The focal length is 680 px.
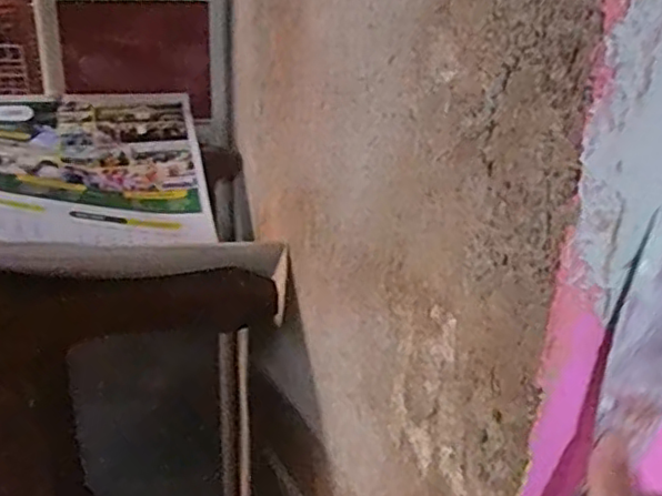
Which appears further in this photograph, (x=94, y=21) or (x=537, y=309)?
(x=94, y=21)

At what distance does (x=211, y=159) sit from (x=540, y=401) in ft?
3.112

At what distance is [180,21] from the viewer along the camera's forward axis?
1130 mm

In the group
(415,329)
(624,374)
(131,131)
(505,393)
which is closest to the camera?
(624,374)

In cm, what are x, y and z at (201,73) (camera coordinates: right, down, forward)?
(-22.5, -30.1, 116.6)

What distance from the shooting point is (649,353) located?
255 mm

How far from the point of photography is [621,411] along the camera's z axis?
0.844 ft

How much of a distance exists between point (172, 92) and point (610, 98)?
103.6 centimetres

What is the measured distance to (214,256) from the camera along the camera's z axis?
747 millimetres

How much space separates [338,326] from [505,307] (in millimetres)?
288

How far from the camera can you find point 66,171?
0.994 metres

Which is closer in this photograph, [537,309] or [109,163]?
[537,309]

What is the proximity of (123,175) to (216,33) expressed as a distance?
0.303 meters

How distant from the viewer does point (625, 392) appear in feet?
0.843

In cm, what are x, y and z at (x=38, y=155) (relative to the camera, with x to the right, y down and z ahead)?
(-43.8, -13.8, 99.9)

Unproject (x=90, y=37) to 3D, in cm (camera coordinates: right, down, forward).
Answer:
(-39.7, -34.8, 110.3)

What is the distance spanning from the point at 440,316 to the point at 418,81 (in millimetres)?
119

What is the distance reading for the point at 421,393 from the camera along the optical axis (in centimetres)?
37.8

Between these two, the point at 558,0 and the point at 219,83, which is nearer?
the point at 558,0

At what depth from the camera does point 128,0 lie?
3.610 ft

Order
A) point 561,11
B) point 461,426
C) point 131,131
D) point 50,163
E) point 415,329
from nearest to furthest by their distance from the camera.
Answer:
point 561,11 < point 461,426 < point 415,329 < point 50,163 < point 131,131

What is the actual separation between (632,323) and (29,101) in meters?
1.058

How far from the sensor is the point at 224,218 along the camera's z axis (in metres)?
1.272
